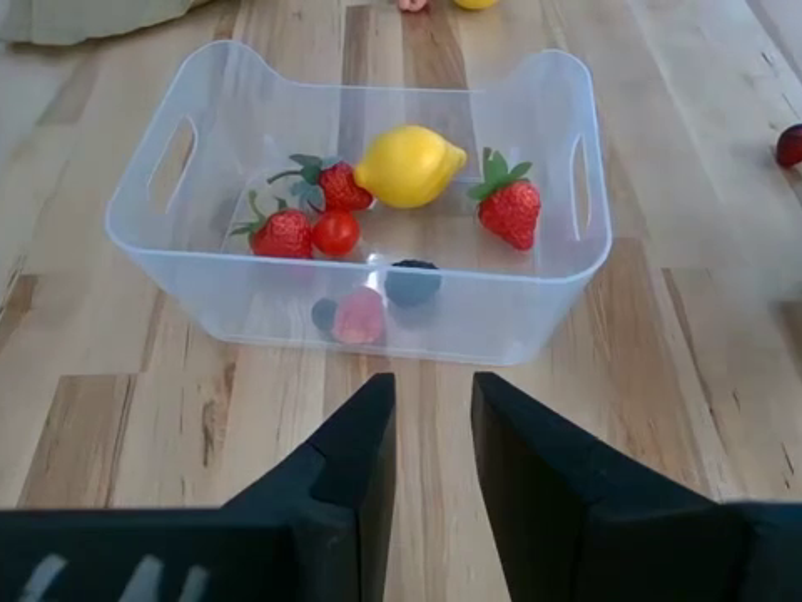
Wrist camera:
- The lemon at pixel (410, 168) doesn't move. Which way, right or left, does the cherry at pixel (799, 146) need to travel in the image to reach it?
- Left.
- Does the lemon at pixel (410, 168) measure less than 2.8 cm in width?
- Nope.
